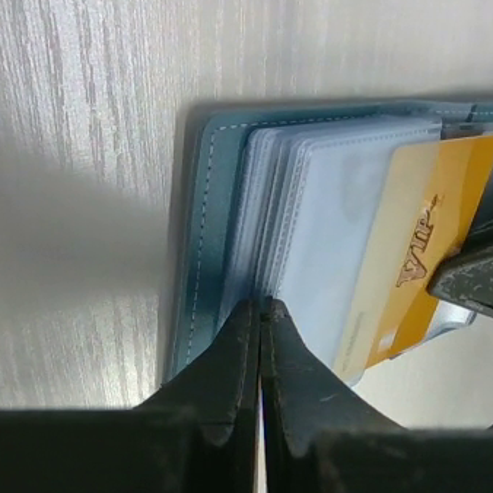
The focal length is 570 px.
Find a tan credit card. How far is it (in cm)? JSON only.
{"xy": [435, 181], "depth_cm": 16.9}
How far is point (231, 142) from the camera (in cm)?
12.7
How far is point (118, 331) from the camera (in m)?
0.138
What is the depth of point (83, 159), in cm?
11.2
